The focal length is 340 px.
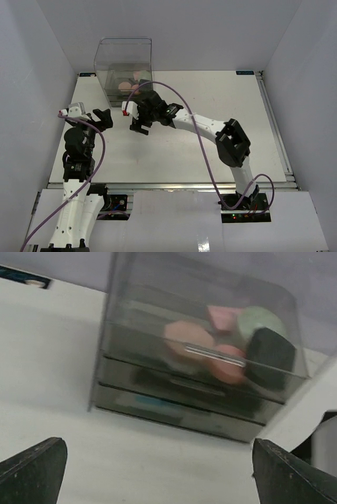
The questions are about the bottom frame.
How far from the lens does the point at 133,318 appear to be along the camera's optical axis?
0.396 m

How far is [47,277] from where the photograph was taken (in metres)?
0.677

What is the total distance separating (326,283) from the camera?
421 mm

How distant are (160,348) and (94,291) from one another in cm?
33.7

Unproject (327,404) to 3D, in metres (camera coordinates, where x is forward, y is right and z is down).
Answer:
(0.629, 0.295, 0.049)

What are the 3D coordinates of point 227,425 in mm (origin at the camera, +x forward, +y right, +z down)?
(477, 83, 68)

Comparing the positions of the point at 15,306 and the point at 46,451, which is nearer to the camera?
the point at 46,451

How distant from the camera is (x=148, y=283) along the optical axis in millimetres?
436

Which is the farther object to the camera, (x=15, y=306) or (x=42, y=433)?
(x=15, y=306)

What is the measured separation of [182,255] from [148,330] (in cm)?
9.7

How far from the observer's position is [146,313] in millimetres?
421

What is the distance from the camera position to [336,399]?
2.116 ft

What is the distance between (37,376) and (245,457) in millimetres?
324

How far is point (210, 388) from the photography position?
16.72 inches

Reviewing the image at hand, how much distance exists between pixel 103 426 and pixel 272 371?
0.764ft

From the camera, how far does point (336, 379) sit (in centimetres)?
68.9

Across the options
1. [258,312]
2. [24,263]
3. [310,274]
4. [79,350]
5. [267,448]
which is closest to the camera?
[267,448]

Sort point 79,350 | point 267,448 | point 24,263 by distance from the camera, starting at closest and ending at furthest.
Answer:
point 267,448, point 79,350, point 24,263

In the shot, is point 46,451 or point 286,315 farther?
point 286,315

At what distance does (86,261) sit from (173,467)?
42.4cm

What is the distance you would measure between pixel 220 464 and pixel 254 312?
8.35 inches

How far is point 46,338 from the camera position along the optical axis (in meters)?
0.550

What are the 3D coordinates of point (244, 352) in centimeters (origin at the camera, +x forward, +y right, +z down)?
(41.9, 9.3, -3.0)
